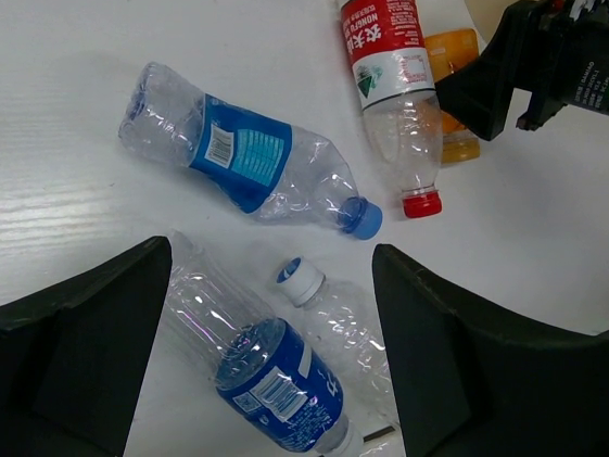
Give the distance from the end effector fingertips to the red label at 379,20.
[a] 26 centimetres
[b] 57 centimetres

a

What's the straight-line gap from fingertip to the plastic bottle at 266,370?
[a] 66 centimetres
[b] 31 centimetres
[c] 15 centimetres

c

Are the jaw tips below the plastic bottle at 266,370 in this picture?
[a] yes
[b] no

b

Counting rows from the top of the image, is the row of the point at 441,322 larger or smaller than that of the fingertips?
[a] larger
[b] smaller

a

